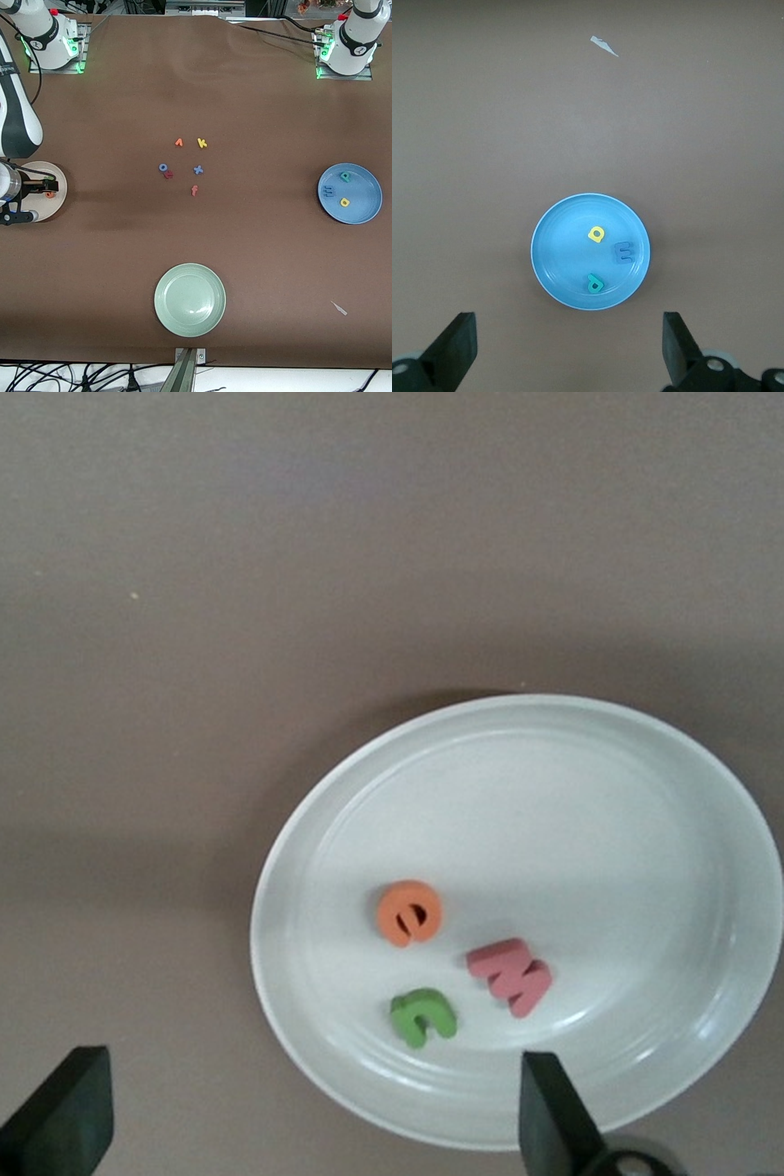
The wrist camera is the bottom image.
In gripper coordinates, the offset from the fingertips to the beige plate @ (687, 827) is 13.0 cm to the right, 4.3 cm up and 9.7 cm forward.
